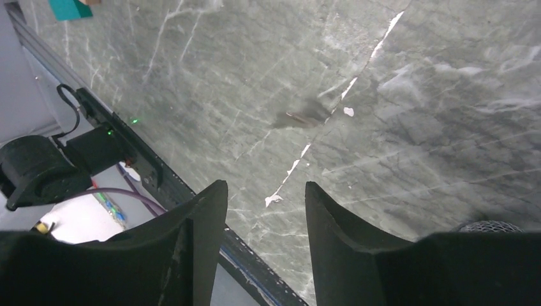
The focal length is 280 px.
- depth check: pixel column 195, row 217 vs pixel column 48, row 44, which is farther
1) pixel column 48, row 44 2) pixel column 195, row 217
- 1
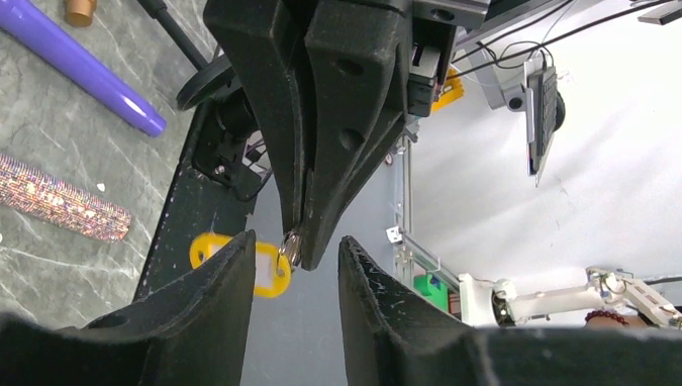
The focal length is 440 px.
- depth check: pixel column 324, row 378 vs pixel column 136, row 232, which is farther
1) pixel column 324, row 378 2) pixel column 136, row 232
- 1
